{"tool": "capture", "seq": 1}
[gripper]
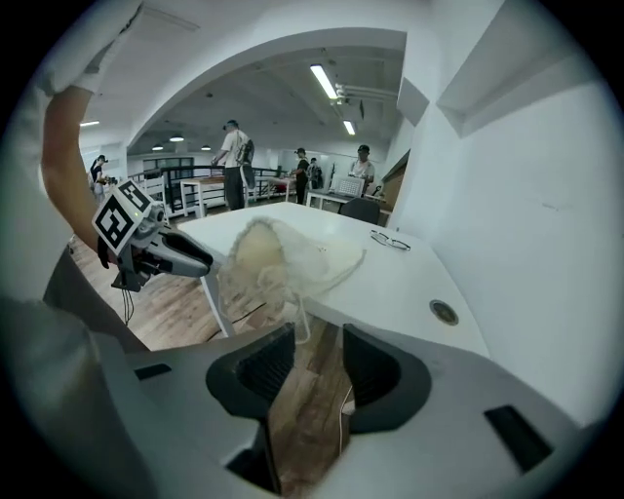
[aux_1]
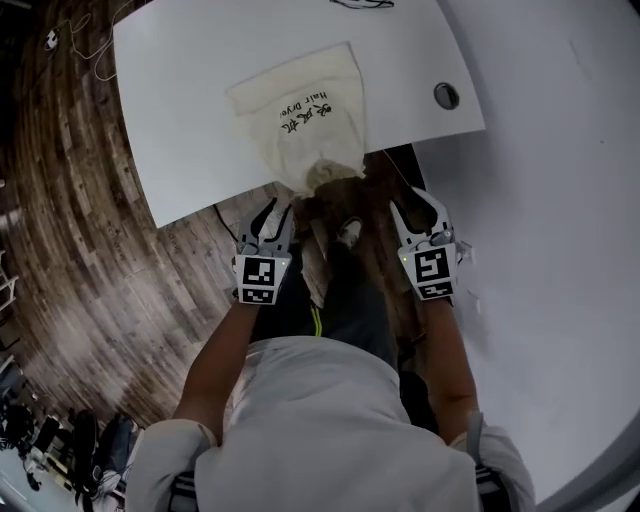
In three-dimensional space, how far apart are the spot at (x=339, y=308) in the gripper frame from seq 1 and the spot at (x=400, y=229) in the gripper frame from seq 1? 0.70 m
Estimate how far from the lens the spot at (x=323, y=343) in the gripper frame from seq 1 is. 0.92 m
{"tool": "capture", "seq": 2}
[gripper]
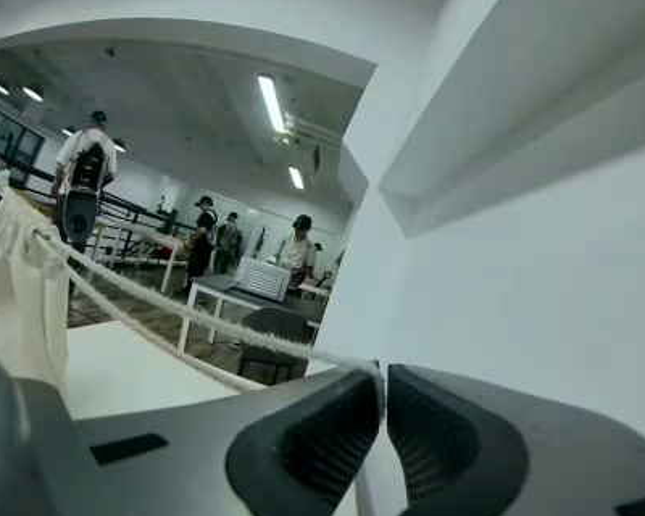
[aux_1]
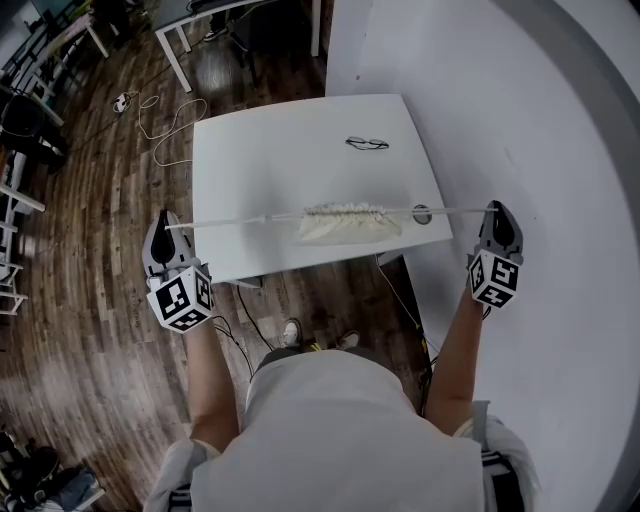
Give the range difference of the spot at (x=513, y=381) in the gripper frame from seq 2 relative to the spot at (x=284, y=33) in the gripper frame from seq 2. -0.79 m
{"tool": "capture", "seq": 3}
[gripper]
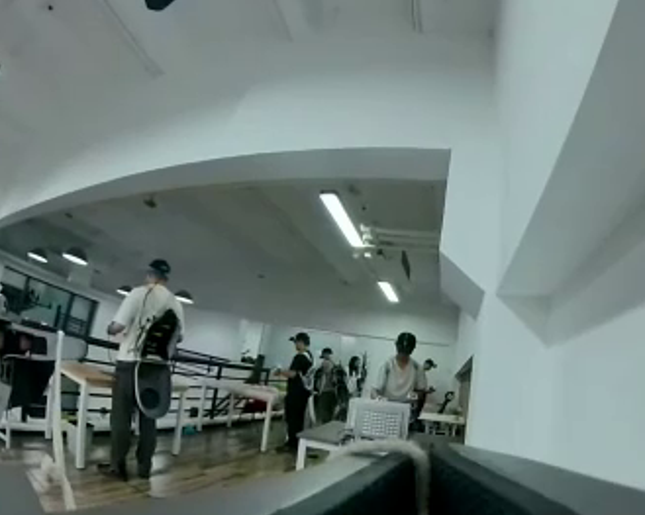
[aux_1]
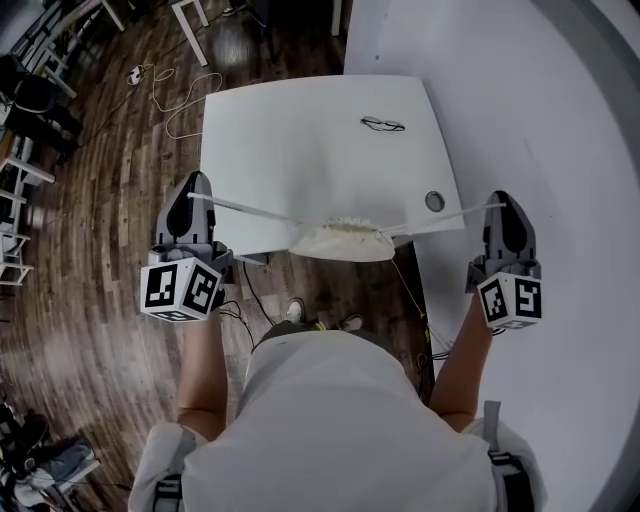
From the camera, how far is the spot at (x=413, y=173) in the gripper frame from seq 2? 0.64 m
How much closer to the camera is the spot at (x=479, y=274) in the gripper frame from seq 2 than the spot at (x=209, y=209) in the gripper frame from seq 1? 2.76 m
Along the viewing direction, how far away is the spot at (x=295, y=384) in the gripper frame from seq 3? 3.95 m
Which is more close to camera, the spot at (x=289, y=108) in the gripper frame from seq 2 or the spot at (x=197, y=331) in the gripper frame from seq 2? the spot at (x=197, y=331) in the gripper frame from seq 2
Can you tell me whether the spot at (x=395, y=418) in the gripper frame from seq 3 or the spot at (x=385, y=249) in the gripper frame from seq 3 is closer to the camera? the spot at (x=395, y=418) in the gripper frame from seq 3
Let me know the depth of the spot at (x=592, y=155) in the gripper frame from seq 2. 0.15 m
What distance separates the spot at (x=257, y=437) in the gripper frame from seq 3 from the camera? 4.22 m
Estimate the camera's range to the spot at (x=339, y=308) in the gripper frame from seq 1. 0.21 m
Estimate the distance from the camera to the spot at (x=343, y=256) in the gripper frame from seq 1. 0.34 m
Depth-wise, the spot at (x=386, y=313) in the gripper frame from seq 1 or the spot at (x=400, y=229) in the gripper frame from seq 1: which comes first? the spot at (x=386, y=313) in the gripper frame from seq 1
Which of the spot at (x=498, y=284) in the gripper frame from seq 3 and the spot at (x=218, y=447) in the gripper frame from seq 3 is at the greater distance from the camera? the spot at (x=218, y=447) in the gripper frame from seq 3
